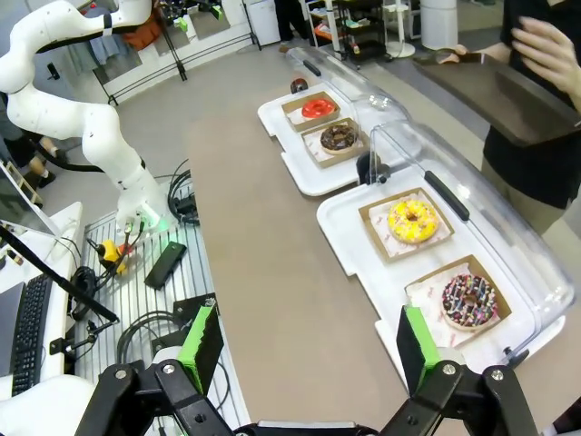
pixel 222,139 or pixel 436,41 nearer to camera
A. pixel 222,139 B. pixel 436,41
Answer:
A. pixel 222,139
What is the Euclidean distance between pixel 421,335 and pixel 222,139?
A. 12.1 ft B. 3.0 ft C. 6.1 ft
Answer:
B. 3.0 ft
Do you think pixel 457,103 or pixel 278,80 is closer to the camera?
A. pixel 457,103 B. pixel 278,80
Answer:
A. pixel 457,103
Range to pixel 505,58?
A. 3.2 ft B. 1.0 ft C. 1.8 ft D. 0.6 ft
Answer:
C. 1.8 ft
